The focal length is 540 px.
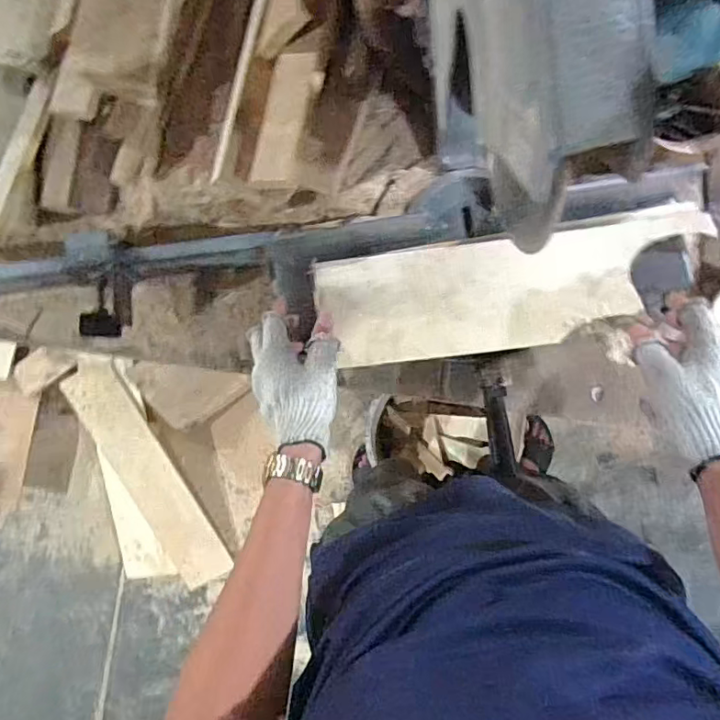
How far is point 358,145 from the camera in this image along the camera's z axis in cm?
61.9

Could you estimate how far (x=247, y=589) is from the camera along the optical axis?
45.0 centimetres

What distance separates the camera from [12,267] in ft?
2.188

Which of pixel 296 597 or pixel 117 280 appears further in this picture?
pixel 117 280

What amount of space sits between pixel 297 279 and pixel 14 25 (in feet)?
1.496

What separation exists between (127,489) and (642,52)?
1450 mm

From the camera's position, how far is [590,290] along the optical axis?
1.881ft

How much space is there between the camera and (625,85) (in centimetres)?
21.7

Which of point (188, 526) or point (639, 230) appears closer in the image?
point (639, 230)

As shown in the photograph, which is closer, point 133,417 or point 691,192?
point 691,192

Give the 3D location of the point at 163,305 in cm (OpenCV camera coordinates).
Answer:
(-25.5, -7.1, 70.5)

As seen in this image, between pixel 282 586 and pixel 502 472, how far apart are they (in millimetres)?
281

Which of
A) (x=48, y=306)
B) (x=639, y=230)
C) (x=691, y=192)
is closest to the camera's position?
(x=639, y=230)

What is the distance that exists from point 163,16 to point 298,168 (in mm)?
253

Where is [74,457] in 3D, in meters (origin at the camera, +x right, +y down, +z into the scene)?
(-0.754, 0.259, 1.440)

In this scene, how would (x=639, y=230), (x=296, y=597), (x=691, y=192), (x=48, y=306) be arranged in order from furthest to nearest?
(x=48, y=306)
(x=691, y=192)
(x=639, y=230)
(x=296, y=597)

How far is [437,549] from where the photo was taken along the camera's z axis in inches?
16.98

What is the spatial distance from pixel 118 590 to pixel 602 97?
157.3 cm

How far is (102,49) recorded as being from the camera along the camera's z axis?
23.08 inches

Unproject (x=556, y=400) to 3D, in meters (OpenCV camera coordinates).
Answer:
(0.233, 0.048, 0.643)

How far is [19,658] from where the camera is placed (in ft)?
4.704

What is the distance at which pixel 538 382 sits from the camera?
0.647 m

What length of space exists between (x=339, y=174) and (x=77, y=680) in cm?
154.3
